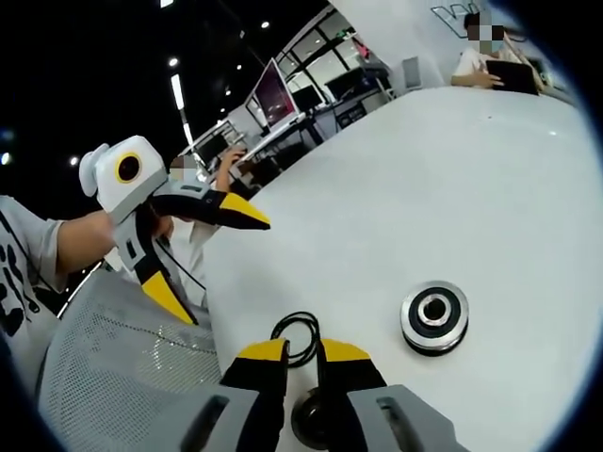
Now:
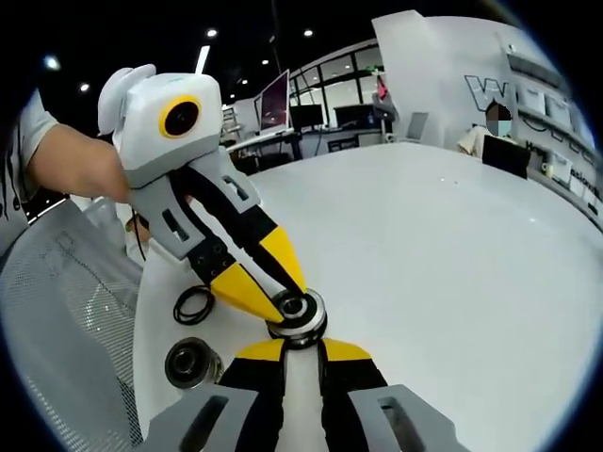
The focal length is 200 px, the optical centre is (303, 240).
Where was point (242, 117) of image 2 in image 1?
[241, 125]
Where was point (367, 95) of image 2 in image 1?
[351, 60]
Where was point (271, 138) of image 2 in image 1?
[285, 131]
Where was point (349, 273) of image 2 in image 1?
[454, 247]
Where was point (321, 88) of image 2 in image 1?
[303, 70]
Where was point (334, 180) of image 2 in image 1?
[374, 149]
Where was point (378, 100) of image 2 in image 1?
[363, 61]
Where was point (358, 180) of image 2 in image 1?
[398, 141]
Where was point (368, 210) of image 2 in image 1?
[431, 170]
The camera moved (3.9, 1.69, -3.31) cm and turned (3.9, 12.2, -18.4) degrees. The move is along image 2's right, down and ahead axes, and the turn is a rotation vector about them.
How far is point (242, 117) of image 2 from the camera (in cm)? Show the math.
Match in image 1: (241, 125)
Lens distortion: too large to triangulate
Depth: about 400.5 cm
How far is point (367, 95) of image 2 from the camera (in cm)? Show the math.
Match in image 1: (351, 60)
Lens distortion: too large to triangulate
Depth: about 253.8 cm
